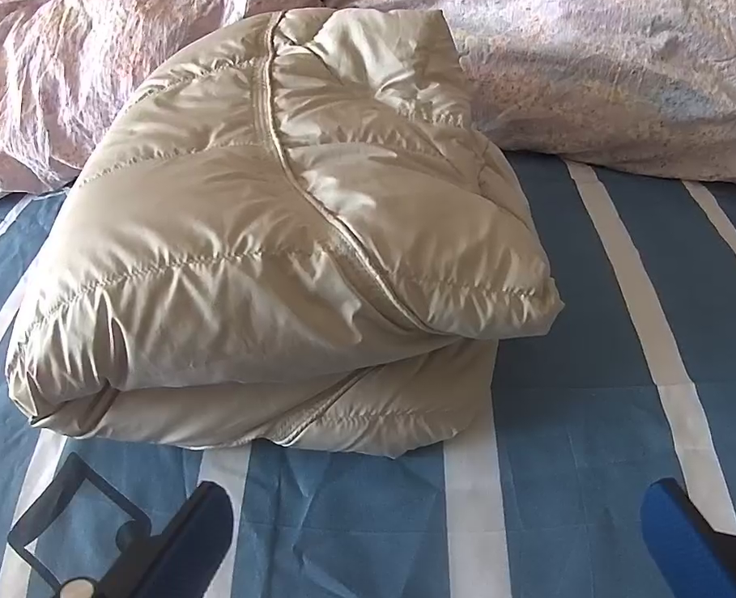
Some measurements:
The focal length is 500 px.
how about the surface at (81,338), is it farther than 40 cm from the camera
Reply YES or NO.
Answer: NO
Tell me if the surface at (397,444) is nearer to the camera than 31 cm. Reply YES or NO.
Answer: YES
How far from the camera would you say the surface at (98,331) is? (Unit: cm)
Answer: 18.1 cm
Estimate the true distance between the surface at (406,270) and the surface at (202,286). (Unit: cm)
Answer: 7.7 cm
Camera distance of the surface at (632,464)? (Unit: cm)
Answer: 22.7 cm
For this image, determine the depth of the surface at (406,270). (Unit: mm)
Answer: 187 mm
